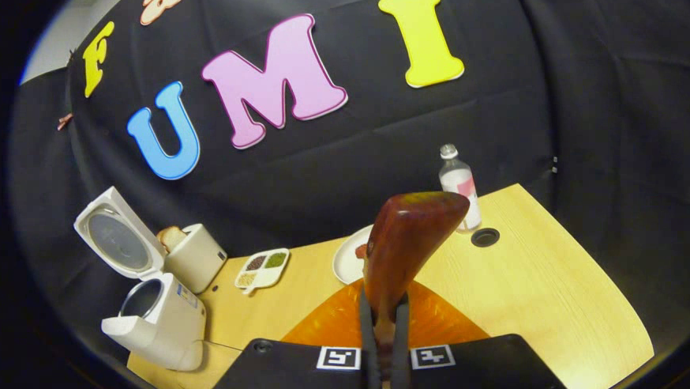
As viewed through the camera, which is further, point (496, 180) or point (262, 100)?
point (496, 180)

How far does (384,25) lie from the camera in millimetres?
489

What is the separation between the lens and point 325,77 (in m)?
0.569

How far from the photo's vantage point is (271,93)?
0.597 m

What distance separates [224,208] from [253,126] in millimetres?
332

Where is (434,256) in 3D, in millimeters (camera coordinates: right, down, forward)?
(163, 136, 443)

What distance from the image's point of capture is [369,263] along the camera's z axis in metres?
0.108

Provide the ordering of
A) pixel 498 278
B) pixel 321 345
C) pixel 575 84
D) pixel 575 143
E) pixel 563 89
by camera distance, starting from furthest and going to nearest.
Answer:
pixel 575 143 → pixel 563 89 → pixel 575 84 → pixel 498 278 → pixel 321 345

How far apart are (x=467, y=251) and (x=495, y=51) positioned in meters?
0.585

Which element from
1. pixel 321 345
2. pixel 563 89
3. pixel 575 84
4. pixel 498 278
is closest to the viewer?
pixel 321 345

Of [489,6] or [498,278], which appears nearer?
[498,278]

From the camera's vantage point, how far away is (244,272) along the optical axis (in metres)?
0.643

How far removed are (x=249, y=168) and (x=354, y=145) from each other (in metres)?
0.315

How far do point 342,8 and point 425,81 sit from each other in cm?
31.2

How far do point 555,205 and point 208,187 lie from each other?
1.241m

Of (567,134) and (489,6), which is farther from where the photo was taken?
(567,134)

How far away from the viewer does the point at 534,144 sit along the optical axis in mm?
613

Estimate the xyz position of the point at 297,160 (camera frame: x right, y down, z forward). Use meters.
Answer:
(-0.133, -0.102, 0.685)

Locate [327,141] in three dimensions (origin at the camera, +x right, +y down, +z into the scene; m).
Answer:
(-0.049, -0.157, 0.651)

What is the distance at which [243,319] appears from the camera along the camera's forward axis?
0.477 metres

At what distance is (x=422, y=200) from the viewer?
0.090 metres

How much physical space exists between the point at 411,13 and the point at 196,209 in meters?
0.957

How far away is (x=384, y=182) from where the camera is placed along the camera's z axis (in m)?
0.700
